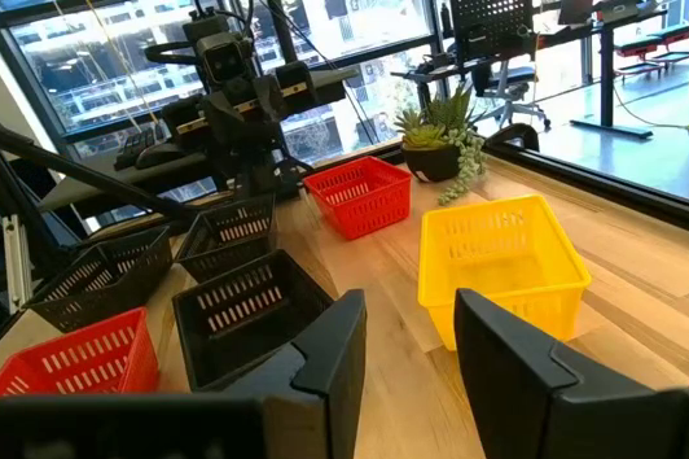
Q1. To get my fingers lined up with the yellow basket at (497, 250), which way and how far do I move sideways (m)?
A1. Best guess: 0.110 meters to the right.

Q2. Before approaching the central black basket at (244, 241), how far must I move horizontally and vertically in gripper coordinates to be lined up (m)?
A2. Shift 0.154 meters to the left and 0.114 meters down.

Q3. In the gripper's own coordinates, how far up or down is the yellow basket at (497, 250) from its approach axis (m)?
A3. The up/down move of the end effector in its own frame that lines it up with the yellow basket at (497, 250) is 0.103 meters down.

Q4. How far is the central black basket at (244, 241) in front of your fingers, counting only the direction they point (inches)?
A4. 13.3 inches.

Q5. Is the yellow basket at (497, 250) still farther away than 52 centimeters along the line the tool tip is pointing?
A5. no

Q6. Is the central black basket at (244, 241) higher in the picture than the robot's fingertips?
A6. Yes.

